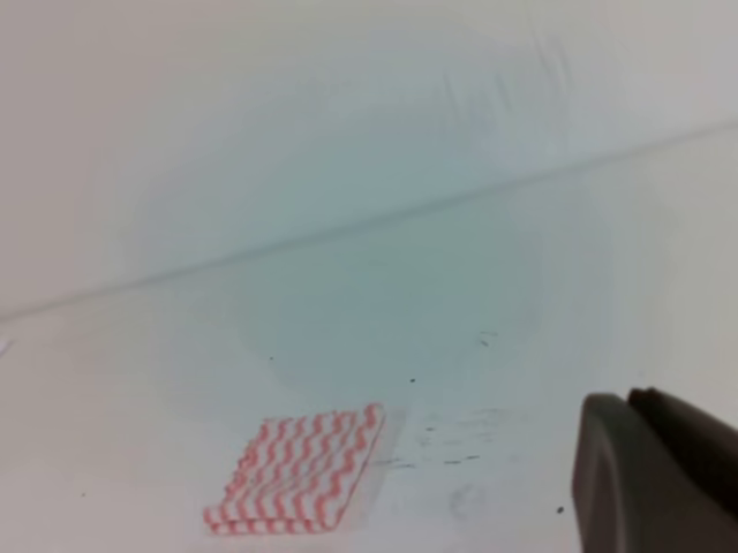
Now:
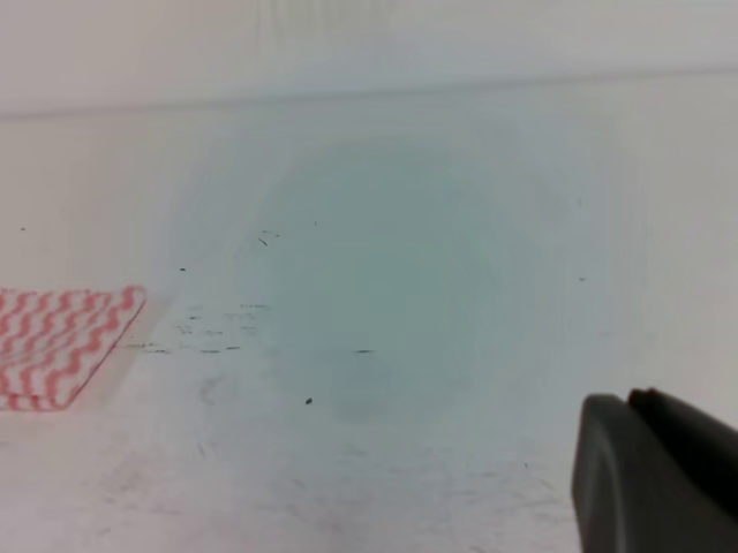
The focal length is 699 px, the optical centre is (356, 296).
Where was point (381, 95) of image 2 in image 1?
[575, 173]
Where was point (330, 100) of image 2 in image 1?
[524, 189]
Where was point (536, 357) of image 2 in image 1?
out of view
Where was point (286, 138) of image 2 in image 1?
[488, 235]
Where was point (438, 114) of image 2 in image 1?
[640, 182]
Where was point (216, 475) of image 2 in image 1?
out of view
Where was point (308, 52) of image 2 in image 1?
[496, 150]
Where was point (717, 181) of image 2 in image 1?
out of view
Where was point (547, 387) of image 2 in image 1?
out of view
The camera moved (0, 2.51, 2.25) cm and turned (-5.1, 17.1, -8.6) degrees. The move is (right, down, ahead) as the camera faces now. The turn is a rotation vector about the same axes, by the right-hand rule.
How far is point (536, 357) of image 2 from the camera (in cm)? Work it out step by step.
Same point in image 1: out of view, so can't triangulate
Estimated depth ~ 32.5 cm
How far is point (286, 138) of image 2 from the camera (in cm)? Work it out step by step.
Same point in image 1: (488, 235)
Lens distortion: small
With the camera's turn undone = (488, 235) rotated by (5.1, -17.1, 8.6) degrees = (291, 177)
Parallax in y = 177 - 138 = 39 px
Pixels from centre = 177 - 296 = -119 px
Depth = (focal length * move down - pixels from centre * move ahead) / parallax = (699 * 2.51 - (-119) * 2.25) / 39 = (1754.49 - (-267.75)) / 39 = 2022.24 / 39 = 51.9 cm
